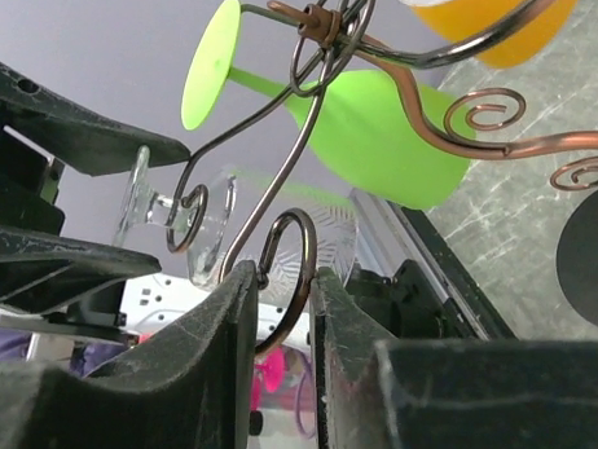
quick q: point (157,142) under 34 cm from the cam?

Yes.

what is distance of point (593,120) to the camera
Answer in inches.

Its depth is about 17.6 in.

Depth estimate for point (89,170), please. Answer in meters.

Estimated at 0.291 m.

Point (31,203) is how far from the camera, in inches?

Approximately 10.6 in.

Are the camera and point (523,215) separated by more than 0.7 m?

No.

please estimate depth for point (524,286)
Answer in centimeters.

Roughly 46.9 cm from the viewpoint.

